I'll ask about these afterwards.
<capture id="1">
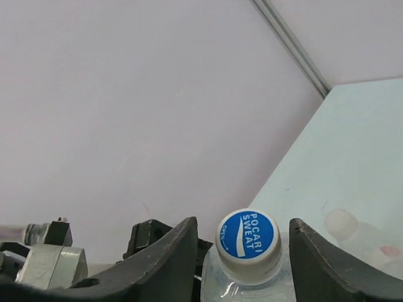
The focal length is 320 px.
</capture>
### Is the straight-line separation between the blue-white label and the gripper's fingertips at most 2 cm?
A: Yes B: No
A: Yes

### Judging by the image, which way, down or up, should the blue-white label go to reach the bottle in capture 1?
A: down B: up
A: down

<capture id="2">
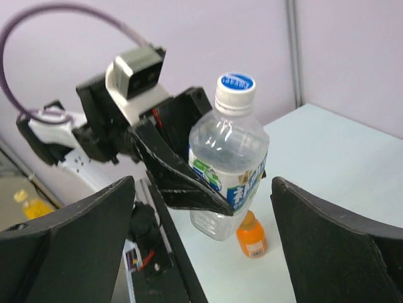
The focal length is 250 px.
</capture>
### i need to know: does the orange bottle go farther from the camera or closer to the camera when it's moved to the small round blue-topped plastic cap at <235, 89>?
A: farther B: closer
B: closer

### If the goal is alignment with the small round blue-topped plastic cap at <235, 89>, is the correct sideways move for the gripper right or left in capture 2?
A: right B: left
A: right

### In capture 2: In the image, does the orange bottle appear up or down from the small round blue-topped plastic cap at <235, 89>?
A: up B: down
B: down

